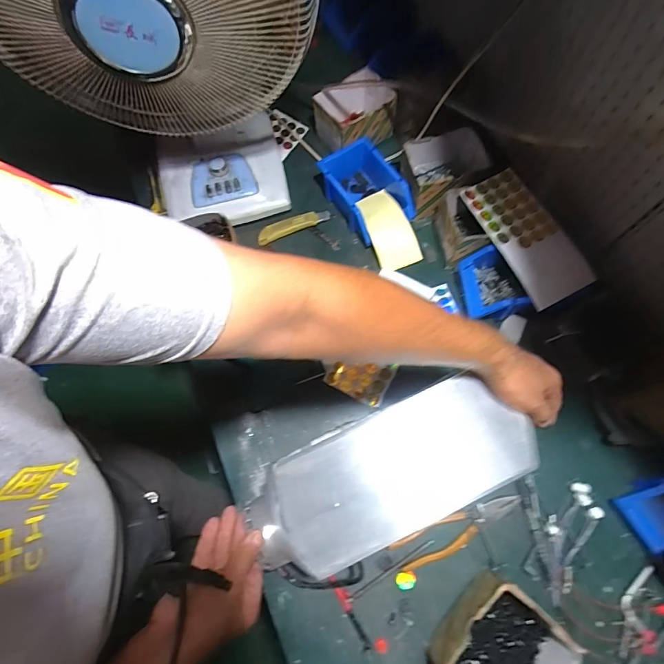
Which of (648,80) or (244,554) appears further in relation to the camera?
(648,80)

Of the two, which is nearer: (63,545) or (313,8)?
(63,545)

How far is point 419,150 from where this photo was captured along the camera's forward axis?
74.6 centimetres

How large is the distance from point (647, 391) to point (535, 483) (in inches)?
8.28

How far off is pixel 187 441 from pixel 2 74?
914 millimetres

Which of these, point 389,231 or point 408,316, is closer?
point 408,316

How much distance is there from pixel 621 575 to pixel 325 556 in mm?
464

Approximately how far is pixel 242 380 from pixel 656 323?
0.65m

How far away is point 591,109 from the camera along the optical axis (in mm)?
612

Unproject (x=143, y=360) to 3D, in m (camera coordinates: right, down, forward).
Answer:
(-0.107, 0.016, 0.222)

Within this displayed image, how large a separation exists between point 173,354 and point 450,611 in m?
0.56

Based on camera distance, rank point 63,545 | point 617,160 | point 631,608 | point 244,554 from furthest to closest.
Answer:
point 617,160
point 631,608
point 244,554
point 63,545

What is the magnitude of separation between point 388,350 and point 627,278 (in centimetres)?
50.7

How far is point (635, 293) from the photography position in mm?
609

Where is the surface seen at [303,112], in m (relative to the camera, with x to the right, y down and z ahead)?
(-0.064, -0.493, 0.879)

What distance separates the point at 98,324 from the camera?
0.19 metres

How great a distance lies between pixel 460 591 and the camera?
56.0 cm

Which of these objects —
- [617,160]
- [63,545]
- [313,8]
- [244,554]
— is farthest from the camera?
[617,160]

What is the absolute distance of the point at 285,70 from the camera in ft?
1.76

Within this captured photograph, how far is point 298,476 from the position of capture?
1.446 feet

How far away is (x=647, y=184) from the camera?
0.57 meters

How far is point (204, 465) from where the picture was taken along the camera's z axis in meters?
1.27

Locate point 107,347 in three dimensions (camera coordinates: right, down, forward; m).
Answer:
(-0.115, 0.008, 0.200)
